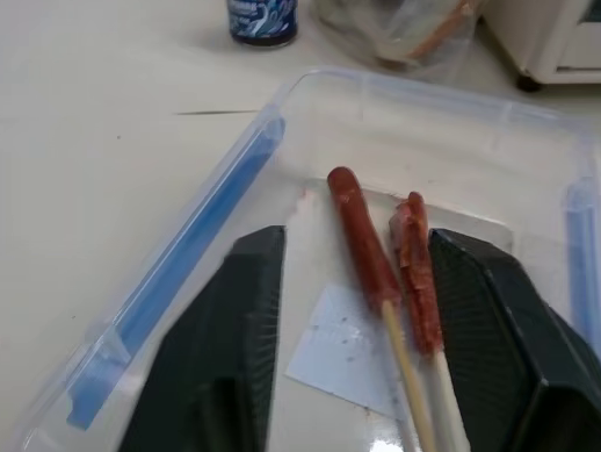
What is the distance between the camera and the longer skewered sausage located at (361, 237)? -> 22.0 centimeters
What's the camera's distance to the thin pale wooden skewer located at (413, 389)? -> 17.7 centimeters
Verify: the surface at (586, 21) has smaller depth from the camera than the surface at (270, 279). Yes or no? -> no
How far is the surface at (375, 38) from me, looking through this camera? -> 35.4 centimeters
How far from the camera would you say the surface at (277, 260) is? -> 8.8 centimeters
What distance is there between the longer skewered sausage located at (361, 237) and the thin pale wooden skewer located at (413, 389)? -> 7.4 centimeters
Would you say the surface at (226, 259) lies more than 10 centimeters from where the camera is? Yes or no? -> no
